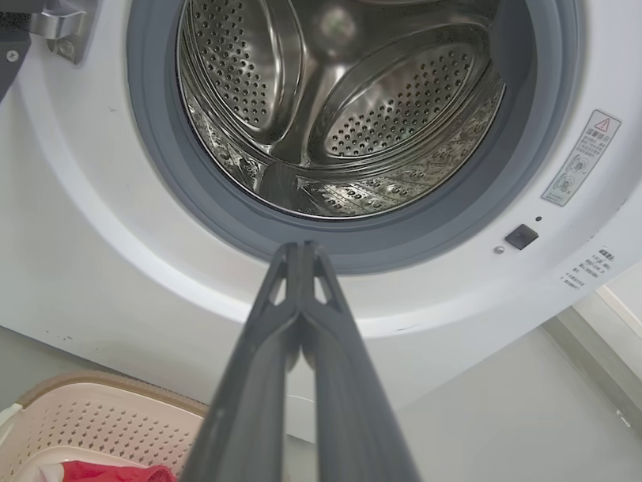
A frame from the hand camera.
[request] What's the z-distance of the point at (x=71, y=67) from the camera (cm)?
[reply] 29.0 centimetres
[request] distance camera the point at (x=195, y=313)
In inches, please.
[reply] 17.0 inches
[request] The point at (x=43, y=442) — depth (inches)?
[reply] 16.5 inches
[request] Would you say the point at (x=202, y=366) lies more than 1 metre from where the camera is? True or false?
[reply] false
